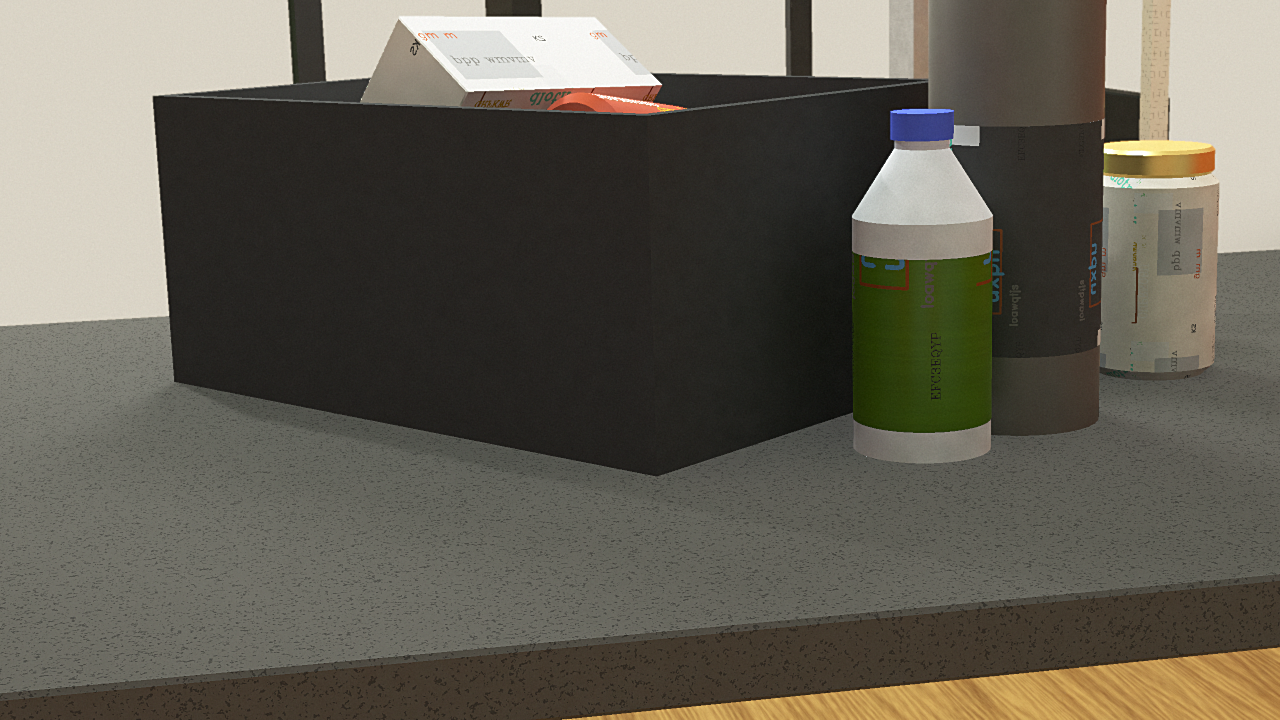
Straight-line distance, the bottle near (x=922, y=302) to the spot at (x=778, y=704): 176.9 cm.
The depth at the jar near (x=1158, y=259) is 108.6 cm.
In camera coordinates, the bottle near (x=922, y=302) has a depth of 92.5 cm.
From the camera, the spot at (x=213, y=219) is more distant than the spot at (x=610, y=499) by 23.1 cm.
